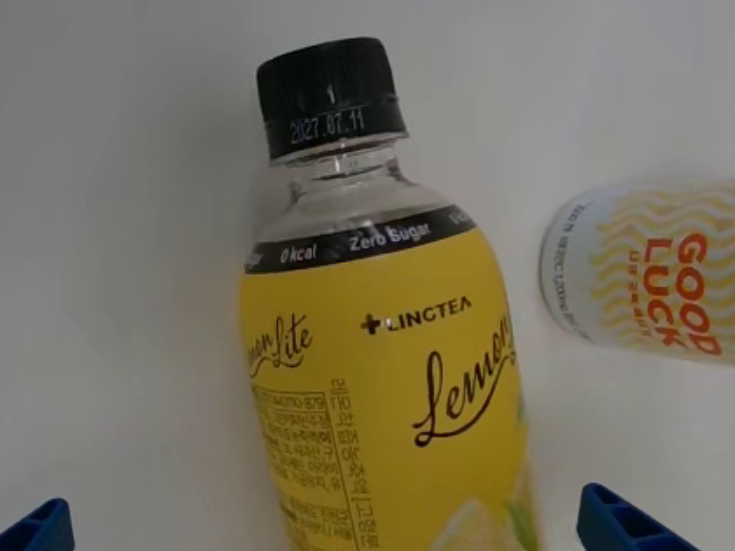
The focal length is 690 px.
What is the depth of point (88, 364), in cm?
17.2
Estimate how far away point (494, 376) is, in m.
0.145
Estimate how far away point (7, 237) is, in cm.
16.2
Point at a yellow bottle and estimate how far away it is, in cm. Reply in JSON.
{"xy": [398, 506], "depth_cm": 14.1}
